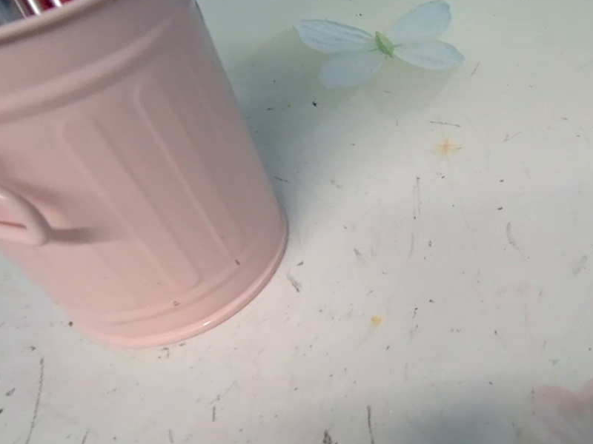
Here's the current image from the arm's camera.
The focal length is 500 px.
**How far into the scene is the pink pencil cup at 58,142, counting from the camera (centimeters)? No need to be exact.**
16

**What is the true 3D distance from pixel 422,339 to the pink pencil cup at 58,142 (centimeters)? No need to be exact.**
13

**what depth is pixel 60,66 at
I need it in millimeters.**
152

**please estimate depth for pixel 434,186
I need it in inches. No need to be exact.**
10

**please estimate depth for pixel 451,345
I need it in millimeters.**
186

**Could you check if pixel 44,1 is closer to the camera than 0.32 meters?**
yes

